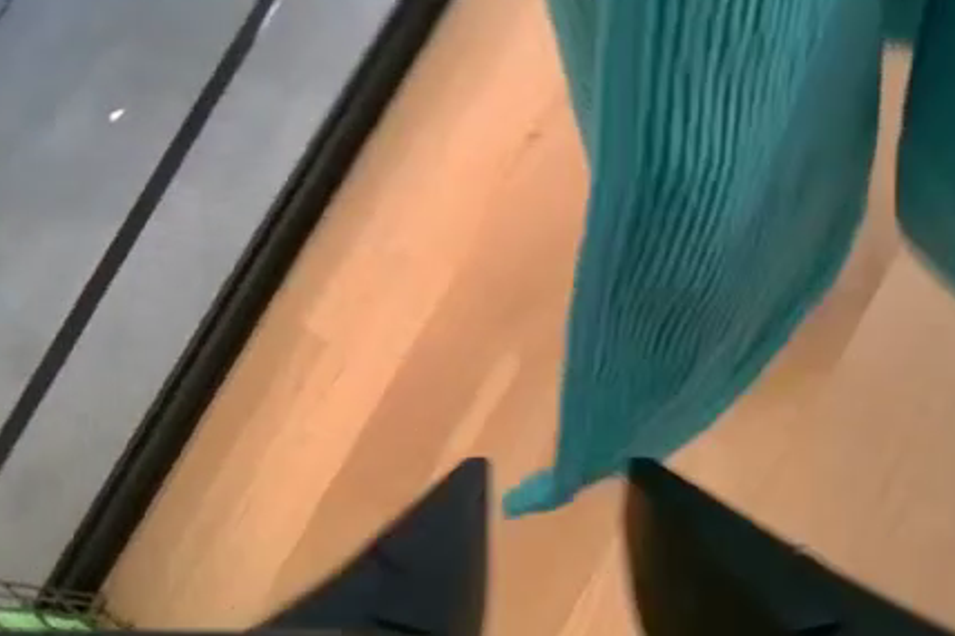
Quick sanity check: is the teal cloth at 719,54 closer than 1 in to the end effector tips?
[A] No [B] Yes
[A] No
